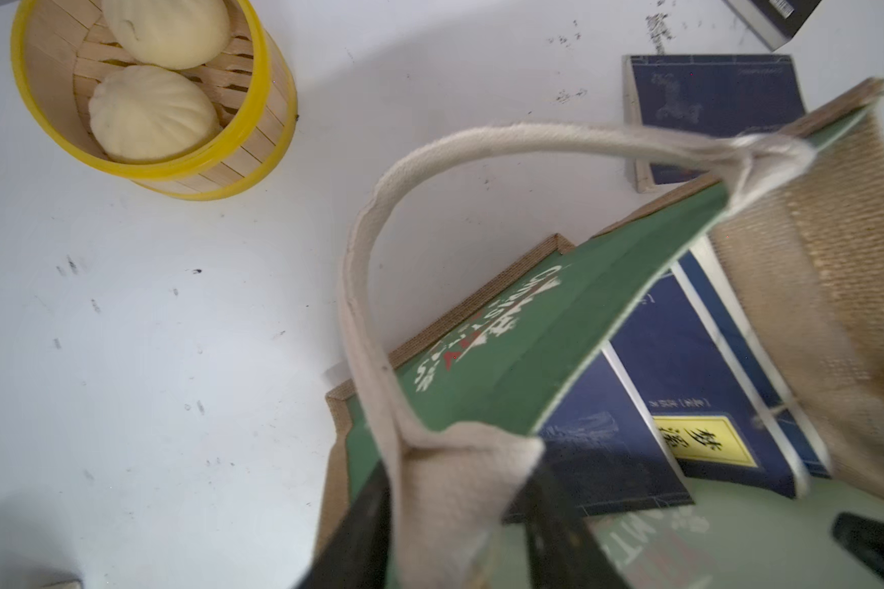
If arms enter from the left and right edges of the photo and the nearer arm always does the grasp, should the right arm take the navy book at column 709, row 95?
yes
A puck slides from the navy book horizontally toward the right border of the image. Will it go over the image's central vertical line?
no
